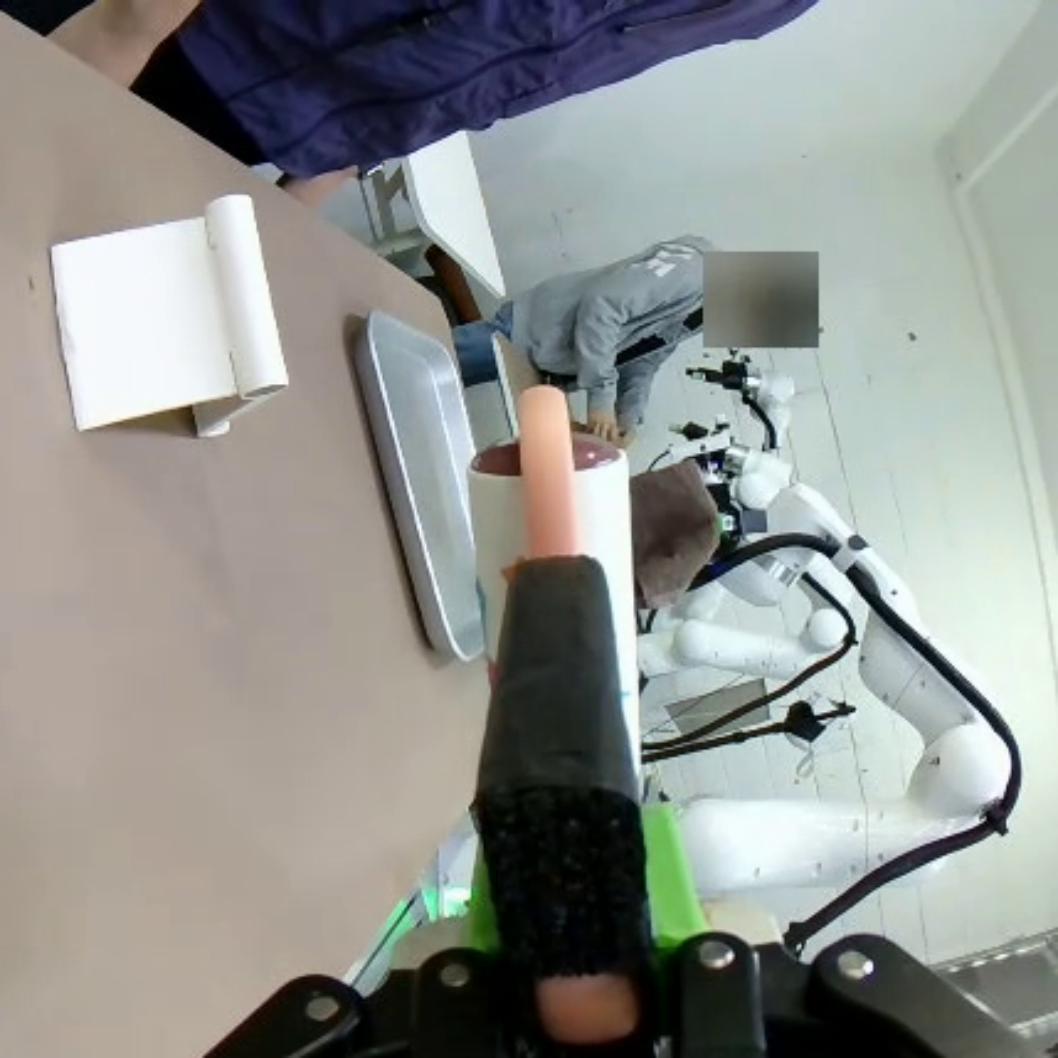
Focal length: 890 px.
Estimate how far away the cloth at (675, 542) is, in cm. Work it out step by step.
True span: about 13.6 cm
Opposite edges: (670, 468), (679, 596)
Span in pixels = sqrt((679 - 670)^2 + (596 - 468)^2) = 128 px
Distance = focal length * true span / span in pixels = 890 * 13.6 / 128 = 94.6 cm
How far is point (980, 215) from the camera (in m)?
3.342
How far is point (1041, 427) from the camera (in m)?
3.371
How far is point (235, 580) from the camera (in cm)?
52.0
